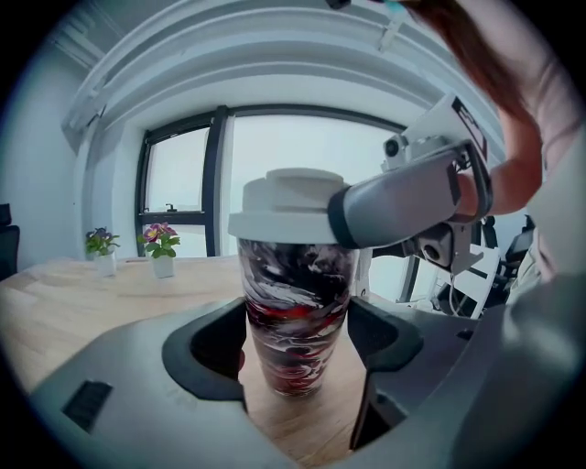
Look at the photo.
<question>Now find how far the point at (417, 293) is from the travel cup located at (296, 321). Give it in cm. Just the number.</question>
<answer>167.7</answer>
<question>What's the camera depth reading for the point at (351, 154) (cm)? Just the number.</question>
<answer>94.2</answer>
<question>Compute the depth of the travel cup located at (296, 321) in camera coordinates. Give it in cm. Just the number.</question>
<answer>7.8</answer>
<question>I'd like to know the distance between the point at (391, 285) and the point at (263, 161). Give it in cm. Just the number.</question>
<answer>152.3</answer>
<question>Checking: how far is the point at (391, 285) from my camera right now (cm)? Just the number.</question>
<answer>108.3</answer>
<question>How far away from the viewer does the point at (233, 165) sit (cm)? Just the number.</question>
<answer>94.9</answer>
